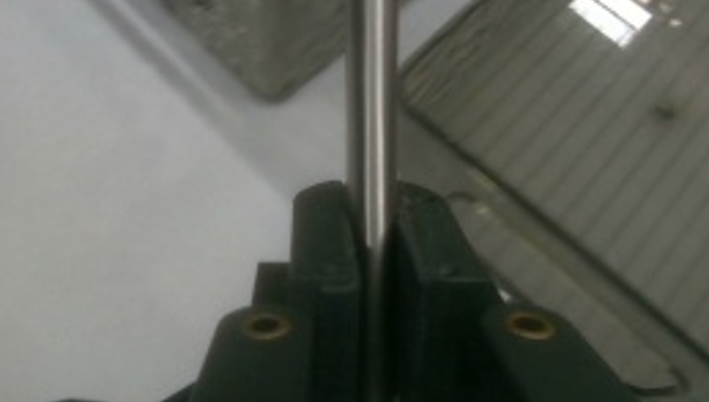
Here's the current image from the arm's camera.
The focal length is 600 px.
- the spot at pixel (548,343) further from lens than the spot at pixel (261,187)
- No
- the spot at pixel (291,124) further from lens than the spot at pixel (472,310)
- Yes
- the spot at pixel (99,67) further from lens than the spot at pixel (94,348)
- Yes
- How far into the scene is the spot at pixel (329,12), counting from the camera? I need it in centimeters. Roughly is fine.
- 22 cm
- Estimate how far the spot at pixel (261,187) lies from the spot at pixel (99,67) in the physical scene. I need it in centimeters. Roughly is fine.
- 9 cm
